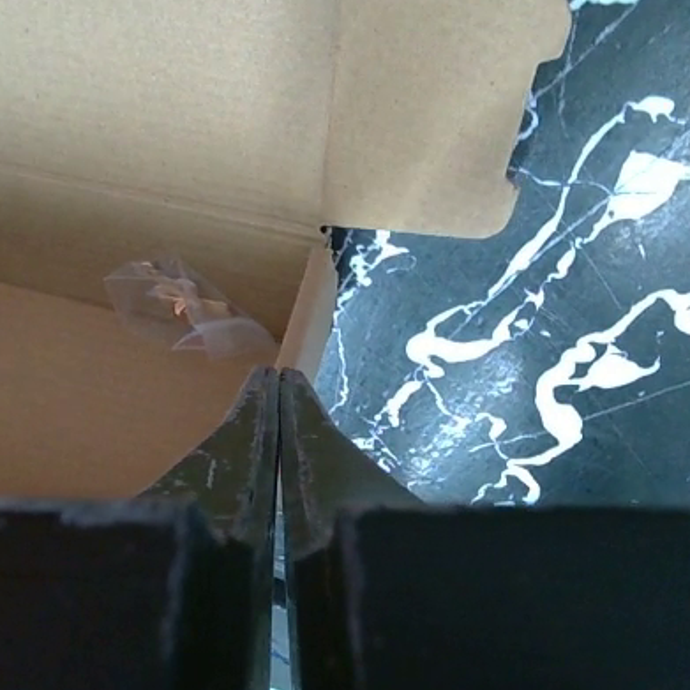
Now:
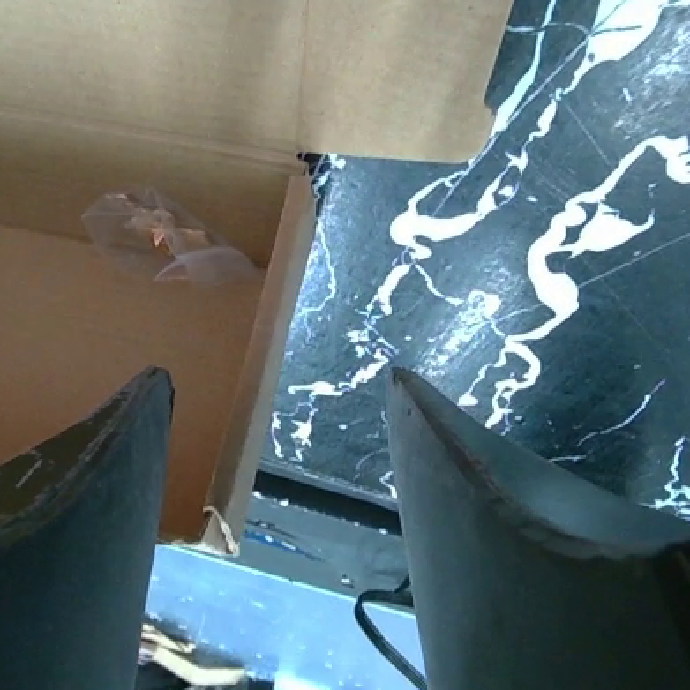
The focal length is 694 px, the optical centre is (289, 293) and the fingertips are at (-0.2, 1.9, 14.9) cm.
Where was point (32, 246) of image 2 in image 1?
[53, 309]
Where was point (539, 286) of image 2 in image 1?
[545, 415]
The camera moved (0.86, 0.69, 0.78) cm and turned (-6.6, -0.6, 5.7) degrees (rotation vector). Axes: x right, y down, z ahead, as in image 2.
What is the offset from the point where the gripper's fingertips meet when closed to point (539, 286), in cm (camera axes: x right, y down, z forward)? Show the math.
Same point in image 1: (545, 415)
Lens distortion: small
With the camera's turn undone = (545, 415) rotated by (6.6, 0.6, -5.7) degrees = (557, 308)
Disparity in y = 308 - 286 = 22 px
Pixels from centre = 308 - 293 = 15 px
Depth = (focal length · move down - pixels from centre · move ahead) / disparity = (694 · 0.69 - 15 · 0.78) / 22 = (478.86 - 11.7) / 22 = 467.16 / 22 = 21.2 cm
Right of the camera = (x - centre x) · depth / focal length = (539 - 289) · 21.2 / 694 = 7.6 cm
Down from the camera = (y - centre y) · depth / focal length = (286 - 293) · 21.2 / 694 = -0.2 cm
Offset = (right, down, depth) - fingertips = (7.6, -0.2, 21.2) - (-0.2, 1.9, 14.9) = (7.8, -2.1, 6.3) cm
Between the fingers? no
